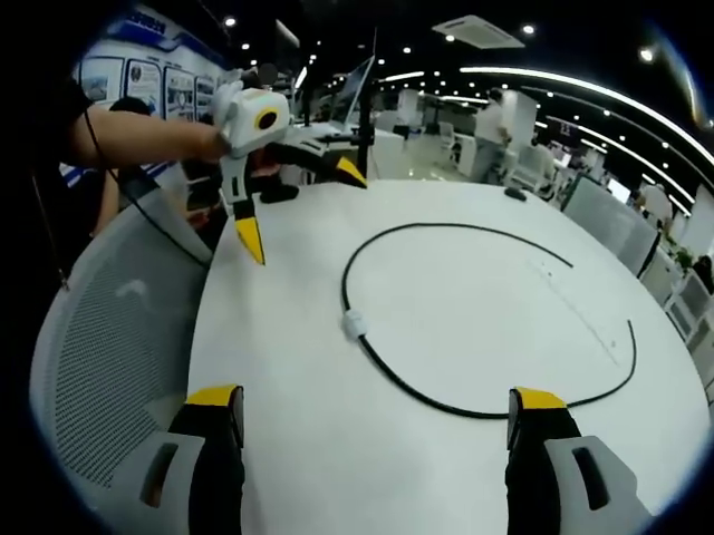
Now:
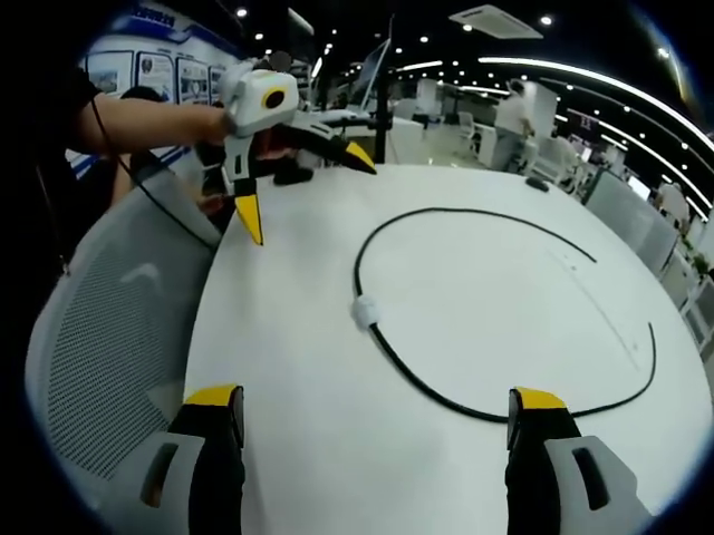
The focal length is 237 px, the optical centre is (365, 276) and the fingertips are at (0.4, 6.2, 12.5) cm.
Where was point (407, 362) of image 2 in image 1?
[394, 370]
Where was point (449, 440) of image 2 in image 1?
[439, 440]
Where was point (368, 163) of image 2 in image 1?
[360, 179]
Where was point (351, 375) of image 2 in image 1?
[344, 382]
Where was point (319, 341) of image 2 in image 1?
[312, 353]
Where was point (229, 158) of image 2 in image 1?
[225, 180]
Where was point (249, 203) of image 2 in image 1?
[249, 225]
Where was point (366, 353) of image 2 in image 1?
[355, 363]
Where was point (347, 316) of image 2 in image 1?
[336, 329]
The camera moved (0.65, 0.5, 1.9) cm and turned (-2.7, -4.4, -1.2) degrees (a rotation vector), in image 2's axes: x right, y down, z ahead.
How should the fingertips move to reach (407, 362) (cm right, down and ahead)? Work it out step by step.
Same point in image 1: (394, 370)
Lens distortion: small
Corrected for the turn = (394, 370) rotated by (2.7, 4.4, 1.2) degrees = (410, 359)
Shift in x = 410 − 407 = 3 px, too small to triangulate
Depth by eye ≈ 20.1 cm
Right of the camera ≈ 3.8 cm
Down from the camera ≈ 7.8 cm
From the fingertips = (right, down, depth) − fingertips = (3.8, 7.8, 20.1) − (0.4, 6.2, 12.5) = (3.4, 1.6, 7.6) cm
Is that point where the fingertips would close? no
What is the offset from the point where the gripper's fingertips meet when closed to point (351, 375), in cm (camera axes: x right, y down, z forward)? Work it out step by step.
Same point in image 1: (344, 382)
Lens distortion: too large to triangulate
Depth by eye ≈ 19.2 cm
Right of the camera ≈ -1.1 cm
Down from the camera ≈ 8.6 cm
From the fingertips = (right, down, depth) − fingertips = (-1.1, 8.6, 19.2) − (0.4, 6.2, 12.5) = (-1.5, 2.4, 6.7) cm
Is that point where the fingertips would close? no
